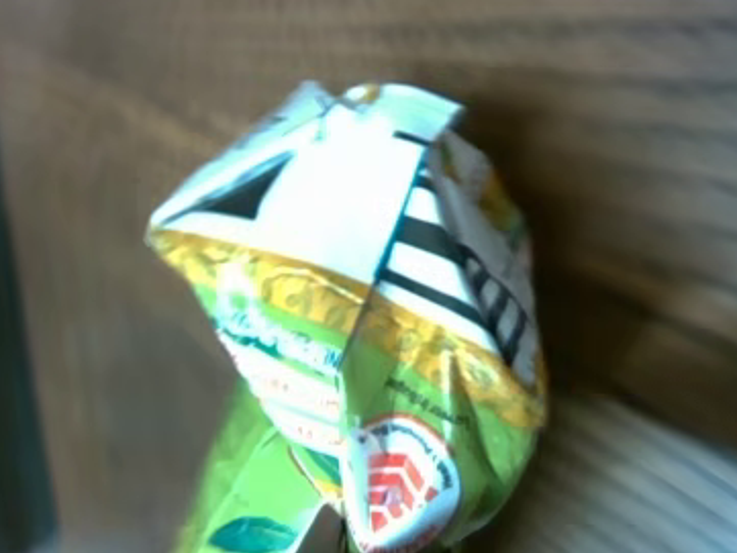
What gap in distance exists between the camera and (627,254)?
3.68 inches

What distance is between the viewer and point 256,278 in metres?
0.070

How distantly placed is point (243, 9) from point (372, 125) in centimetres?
8.3

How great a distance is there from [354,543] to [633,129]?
0.064m

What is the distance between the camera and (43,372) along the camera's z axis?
0.326 metres

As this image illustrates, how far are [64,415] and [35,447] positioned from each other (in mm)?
79

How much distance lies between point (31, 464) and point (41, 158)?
0.700 feet

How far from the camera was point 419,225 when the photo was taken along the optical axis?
0.071 metres

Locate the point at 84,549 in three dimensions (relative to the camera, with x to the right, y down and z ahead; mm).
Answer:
(-155, 150, 357)

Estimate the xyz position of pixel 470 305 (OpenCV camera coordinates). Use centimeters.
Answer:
(1.1, 0.3, 6.9)

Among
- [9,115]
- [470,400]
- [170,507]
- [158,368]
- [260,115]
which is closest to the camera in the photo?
[470,400]

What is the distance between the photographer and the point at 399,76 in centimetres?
11.7

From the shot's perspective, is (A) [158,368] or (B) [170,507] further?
(B) [170,507]

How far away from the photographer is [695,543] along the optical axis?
0.312 feet

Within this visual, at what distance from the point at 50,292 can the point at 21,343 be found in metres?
0.074

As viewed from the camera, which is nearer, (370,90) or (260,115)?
(370,90)

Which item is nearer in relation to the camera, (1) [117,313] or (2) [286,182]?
(2) [286,182]

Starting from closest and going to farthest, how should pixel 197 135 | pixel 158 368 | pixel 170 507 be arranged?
pixel 197 135 < pixel 158 368 < pixel 170 507

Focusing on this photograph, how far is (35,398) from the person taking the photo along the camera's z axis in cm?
35.2

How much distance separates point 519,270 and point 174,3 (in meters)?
0.122

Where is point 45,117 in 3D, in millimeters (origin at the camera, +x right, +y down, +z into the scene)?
(-117, -58, 243)

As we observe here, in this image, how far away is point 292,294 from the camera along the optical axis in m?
0.069

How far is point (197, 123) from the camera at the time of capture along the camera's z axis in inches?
6.62
